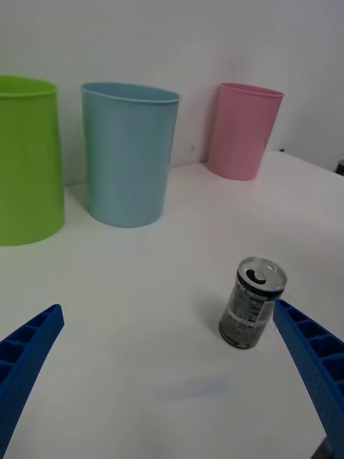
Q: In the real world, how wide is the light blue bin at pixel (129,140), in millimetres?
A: Around 141 mm.
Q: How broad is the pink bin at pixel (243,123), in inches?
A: Around 5.8 in.
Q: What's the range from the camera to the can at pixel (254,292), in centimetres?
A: Around 28.7 cm.
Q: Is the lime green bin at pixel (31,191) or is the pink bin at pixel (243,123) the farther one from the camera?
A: The pink bin.
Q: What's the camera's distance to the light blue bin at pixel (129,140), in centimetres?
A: Around 43.0 cm.
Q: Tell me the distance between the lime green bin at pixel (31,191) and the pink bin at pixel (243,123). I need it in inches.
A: Around 20.6 in.
